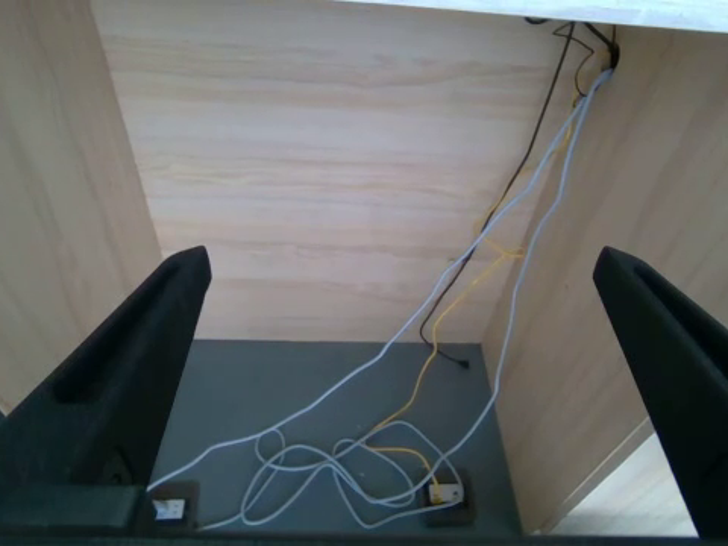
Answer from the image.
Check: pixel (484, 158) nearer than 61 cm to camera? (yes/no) No
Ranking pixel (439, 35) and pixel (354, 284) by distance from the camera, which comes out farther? Pixel (354, 284)
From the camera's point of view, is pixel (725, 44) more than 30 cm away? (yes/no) Yes
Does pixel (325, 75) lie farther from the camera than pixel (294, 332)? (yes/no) No
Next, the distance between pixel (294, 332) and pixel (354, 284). 21.0 cm
